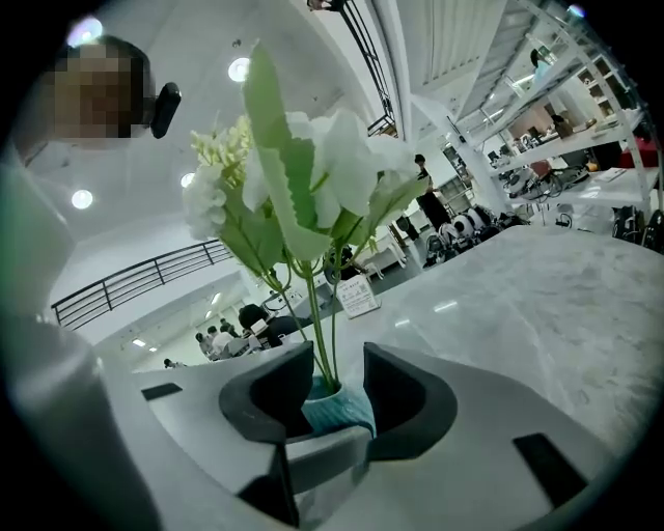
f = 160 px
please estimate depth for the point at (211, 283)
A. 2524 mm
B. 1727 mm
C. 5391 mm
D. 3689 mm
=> D
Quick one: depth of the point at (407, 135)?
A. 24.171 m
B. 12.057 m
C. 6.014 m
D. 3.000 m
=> D
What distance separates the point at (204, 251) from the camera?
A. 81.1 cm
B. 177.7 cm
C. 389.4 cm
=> C
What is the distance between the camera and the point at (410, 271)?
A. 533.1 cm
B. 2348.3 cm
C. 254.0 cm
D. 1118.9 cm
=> C
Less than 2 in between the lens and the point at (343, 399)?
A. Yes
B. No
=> B
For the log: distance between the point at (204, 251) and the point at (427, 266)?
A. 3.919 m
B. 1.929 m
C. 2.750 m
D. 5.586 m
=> D
